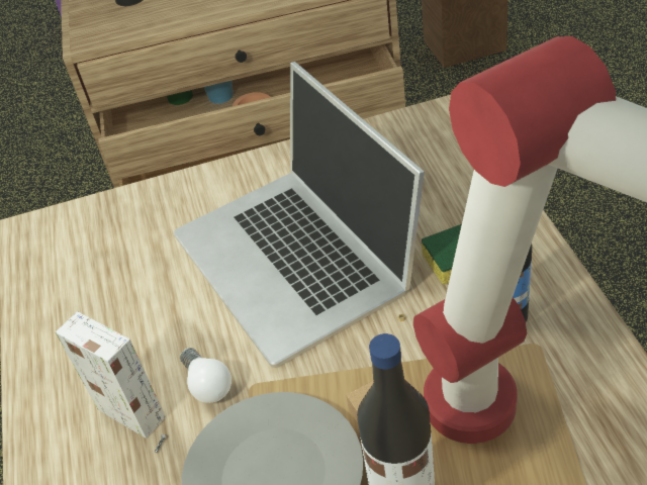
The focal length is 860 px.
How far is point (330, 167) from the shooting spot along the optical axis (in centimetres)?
133.9

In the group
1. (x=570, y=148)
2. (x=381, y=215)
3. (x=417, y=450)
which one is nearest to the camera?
(x=570, y=148)

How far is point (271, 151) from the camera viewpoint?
1.543m

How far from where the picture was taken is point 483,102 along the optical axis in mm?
656

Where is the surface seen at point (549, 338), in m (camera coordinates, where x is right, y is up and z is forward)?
(0.309, -0.132, 1.175)

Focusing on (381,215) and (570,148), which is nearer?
(570,148)

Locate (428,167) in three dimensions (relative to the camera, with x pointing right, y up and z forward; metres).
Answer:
(0.177, 0.127, 1.459)

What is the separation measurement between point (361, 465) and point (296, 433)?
0.103 metres

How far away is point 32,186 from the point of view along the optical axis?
2.788 meters

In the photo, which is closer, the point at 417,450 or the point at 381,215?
the point at 417,450

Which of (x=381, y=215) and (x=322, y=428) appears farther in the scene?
(x=381, y=215)

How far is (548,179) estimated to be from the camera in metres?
0.724

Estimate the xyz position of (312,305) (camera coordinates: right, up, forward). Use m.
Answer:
(-0.015, -0.092, 1.256)

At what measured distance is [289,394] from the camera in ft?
3.755

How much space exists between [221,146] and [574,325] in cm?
110.7

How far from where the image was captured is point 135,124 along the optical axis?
86.69 inches

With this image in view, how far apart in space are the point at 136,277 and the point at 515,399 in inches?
24.44

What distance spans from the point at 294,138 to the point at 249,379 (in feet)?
1.399

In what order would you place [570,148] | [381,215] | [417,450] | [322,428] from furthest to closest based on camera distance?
1. [381,215]
2. [322,428]
3. [417,450]
4. [570,148]

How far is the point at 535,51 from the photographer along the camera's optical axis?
0.681 metres

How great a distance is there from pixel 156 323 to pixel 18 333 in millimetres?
211

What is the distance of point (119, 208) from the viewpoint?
1484 millimetres

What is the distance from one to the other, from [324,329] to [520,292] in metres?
0.279
